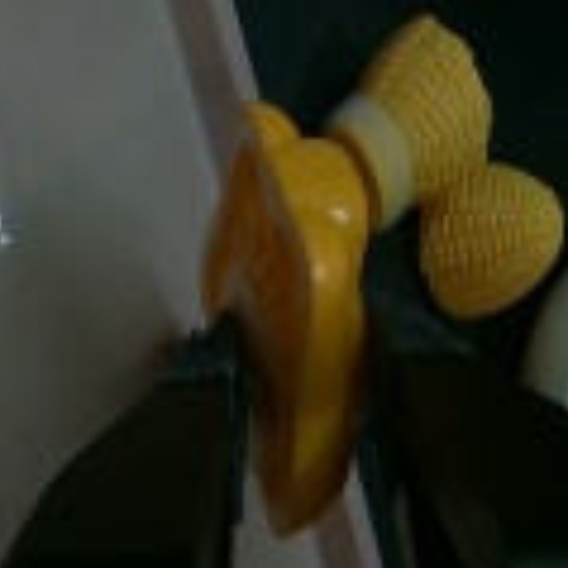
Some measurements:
Operator: whats closer to the camera the spot at (369, 470) or the spot at (159, 460)
Use a full sentence.
Robot: Of the spot at (369, 470) and the spot at (159, 460), the lower depth value goes to the spot at (159, 460).
Operator: For this image, determine the depth of the spot at (517, 427). (Unit: centimeters) Use a full sentence.
Robot: In camera coordinates, the spot at (517, 427) has a depth of 9.4 cm.
Operator: What's the range from the camera to the spot at (513, 83), in centimeters? Use a full sentence.
Robot: Relative to the camera, the spot at (513, 83) sits at a depth of 28.1 cm.
Operator: the camera and the spot at (522, 236) more than 10 cm apart? Answer yes or no.
Robot: yes
